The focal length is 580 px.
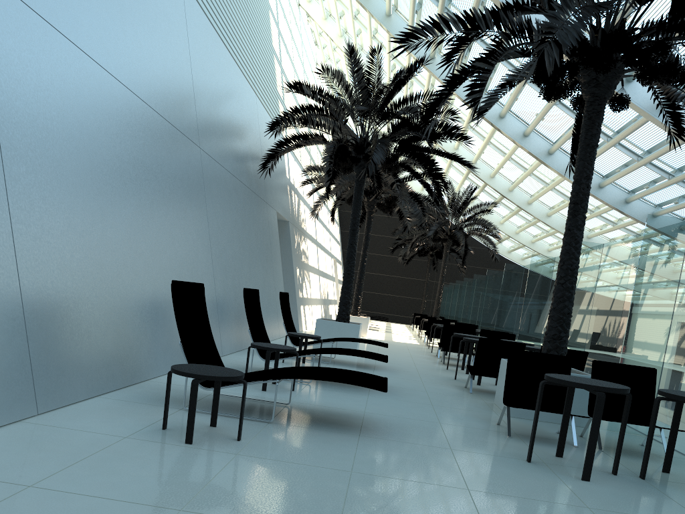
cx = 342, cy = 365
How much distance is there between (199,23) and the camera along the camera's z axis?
960 centimetres

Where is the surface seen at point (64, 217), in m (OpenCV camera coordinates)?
(-2.41, -1.28, 5.07)

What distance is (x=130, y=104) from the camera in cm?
664

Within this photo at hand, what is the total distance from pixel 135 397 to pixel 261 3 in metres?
14.2

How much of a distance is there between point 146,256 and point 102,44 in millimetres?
2194

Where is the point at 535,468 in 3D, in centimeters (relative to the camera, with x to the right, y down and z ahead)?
(161, 86, 487)

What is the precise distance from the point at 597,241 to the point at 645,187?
761 cm

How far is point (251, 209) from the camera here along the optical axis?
12.4 m

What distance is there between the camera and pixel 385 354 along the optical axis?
45.5 ft

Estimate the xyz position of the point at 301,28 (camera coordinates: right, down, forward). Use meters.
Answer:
(-1.73, -14.19, 24.56)

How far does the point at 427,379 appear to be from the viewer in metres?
10.1

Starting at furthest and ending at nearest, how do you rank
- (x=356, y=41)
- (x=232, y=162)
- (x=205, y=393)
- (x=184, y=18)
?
(x=356, y=41), (x=232, y=162), (x=184, y=18), (x=205, y=393)

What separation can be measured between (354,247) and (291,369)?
317 inches

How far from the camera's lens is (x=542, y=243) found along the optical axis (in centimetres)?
3041

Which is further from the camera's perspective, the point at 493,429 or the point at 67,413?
the point at 493,429

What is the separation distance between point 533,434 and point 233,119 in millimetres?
9178

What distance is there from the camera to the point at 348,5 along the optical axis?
20479 mm

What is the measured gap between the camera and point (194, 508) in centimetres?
307

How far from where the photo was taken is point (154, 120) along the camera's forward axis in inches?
288

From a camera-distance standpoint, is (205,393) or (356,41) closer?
(205,393)

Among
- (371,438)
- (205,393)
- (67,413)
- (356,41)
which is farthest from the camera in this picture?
(356,41)

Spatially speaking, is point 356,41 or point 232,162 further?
point 356,41

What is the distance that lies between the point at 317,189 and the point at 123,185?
13868 mm
